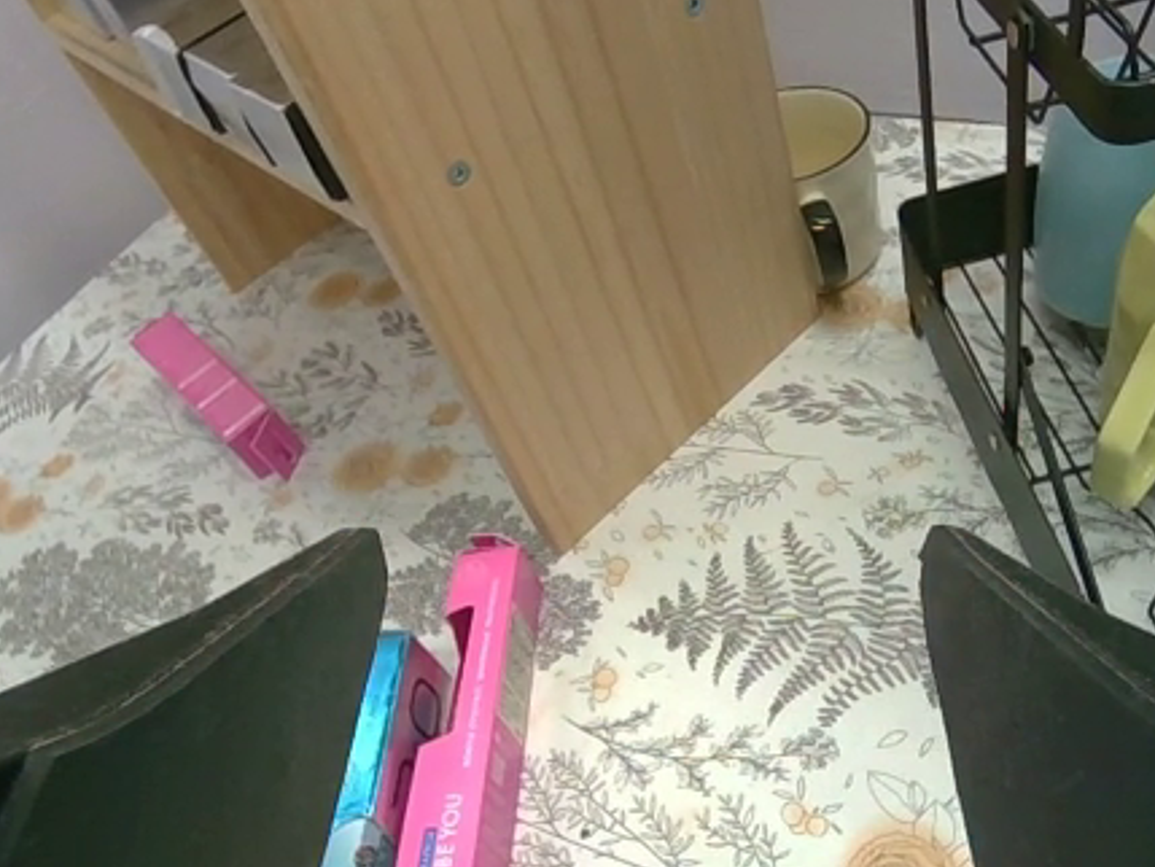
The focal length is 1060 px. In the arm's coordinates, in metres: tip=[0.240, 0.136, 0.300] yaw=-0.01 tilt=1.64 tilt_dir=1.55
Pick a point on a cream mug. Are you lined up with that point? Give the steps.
Cream mug: at (819, 184)
Going straight down, the gripper lands: below the picture
Gap right in the picture ≈ 0.031 m
Gap up in the picture ≈ 0.369 m
Picture right, in the arm's axes = (cos(yaw), sin(yaw)) = (cos(-0.01), sin(-0.01)) = (1.000, -0.010)
Picture up, in the arm's axes = (-sin(yaw), cos(yaw)) = (0.010, 1.000)
Move = gap right · picture right + gap up · picture up = 0.031 · (1.000, -0.010) + 0.369 · (0.010, 1.000) = (0.035, 0.369) m
Goal = tip + move = (0.240, 0.136) + (0.035, 0.369) = (0.275, 0.505) m
Distance to move = √(0.035² + 0.369²) = 0.371 m
Lined up (within 0.02 m)? 0.371 ≥ 0.02, so no
